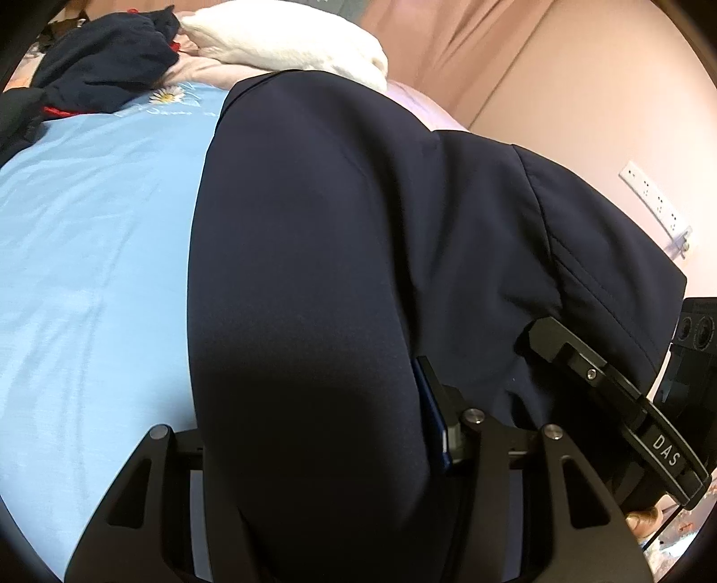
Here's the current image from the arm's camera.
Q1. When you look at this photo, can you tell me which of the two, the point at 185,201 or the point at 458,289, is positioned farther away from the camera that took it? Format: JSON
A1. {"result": "point at 185,201"}

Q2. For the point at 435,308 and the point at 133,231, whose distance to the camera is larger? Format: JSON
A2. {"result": "point at 133,231"}

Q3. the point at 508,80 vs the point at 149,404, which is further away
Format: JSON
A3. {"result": "point at 508,80"}

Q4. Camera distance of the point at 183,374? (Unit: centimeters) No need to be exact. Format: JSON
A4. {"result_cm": 12}

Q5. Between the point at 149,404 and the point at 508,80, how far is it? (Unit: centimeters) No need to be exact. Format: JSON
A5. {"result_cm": 148}

